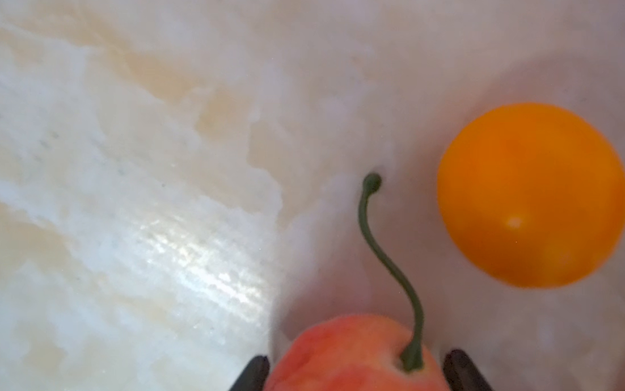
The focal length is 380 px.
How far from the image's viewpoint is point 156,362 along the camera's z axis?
0.11m

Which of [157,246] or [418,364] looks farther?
[157,246]

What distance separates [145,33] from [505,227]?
0.08 m

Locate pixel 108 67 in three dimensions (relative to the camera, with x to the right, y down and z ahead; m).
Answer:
(-0.046, -0.028, 0.092)

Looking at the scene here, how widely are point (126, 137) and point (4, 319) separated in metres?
0.06

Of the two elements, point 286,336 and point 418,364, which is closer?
point 418,364

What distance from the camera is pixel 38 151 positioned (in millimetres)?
100

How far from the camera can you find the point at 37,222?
0.344 ft

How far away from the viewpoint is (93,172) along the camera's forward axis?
0.10 m

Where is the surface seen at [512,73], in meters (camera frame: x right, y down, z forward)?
(0.045, -0.026, 0.079)

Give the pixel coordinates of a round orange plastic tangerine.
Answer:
[532, 194]

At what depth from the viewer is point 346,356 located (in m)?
0.08

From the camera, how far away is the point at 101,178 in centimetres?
9.9

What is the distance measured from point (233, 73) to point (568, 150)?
0.228ft

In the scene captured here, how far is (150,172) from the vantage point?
3.83 inches

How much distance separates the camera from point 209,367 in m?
0.11

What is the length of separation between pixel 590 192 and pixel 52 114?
114mm
